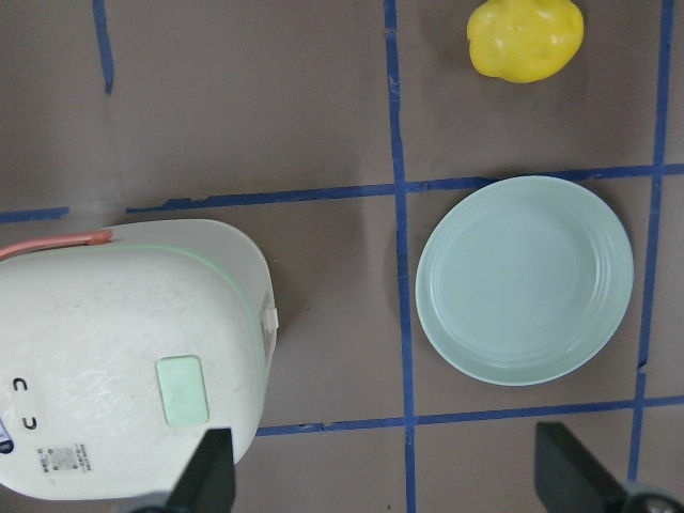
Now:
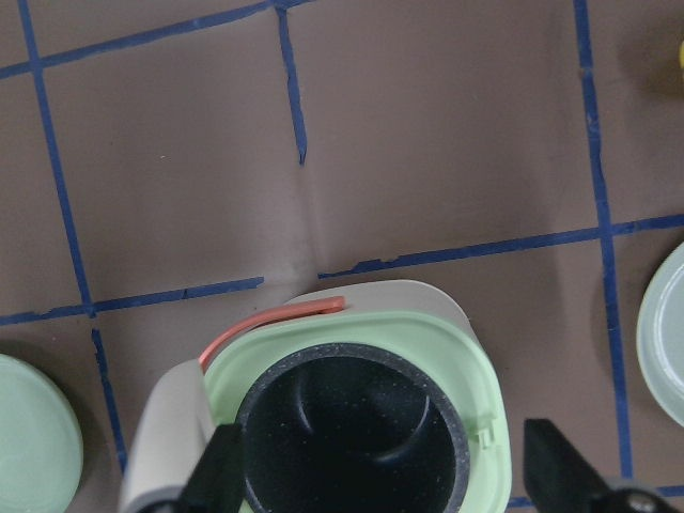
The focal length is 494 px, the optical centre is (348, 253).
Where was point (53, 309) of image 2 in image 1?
out of view
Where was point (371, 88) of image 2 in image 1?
[183, 21]
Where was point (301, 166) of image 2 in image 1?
[108, 95]
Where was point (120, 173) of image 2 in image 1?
out of view
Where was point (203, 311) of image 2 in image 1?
[2, 240]
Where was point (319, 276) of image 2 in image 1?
[127, 210]
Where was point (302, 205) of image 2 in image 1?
[110, 137]
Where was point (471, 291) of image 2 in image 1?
[277, 235]
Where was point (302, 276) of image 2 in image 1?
[110, 209]
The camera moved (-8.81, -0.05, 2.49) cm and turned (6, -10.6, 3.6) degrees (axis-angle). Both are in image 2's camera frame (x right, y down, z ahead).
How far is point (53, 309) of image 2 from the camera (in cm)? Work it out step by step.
Match in image 1: out of view, so can't triangulate
Estimated depth ~ 49.7 cm
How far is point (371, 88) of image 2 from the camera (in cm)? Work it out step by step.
Match in image 1: (183, 21)
Lens distortion: small
Without the rotation = (183, 21) rotated by (-6, 10.6, -3.6) degrees = (273, 97)
Parallax in x = 273 - 371 = -98 px
Pixels from centre = 273 - 348 = -75 px
Depth = (focal length * move right - pixels from centre * move ahead) / parallax = (494 * (-8.81) - (-75) * 2.49) / (-98) = (-4352.14 - (-186.75)) / (-98) = -4165.39 / (-98) = 42.5 cm
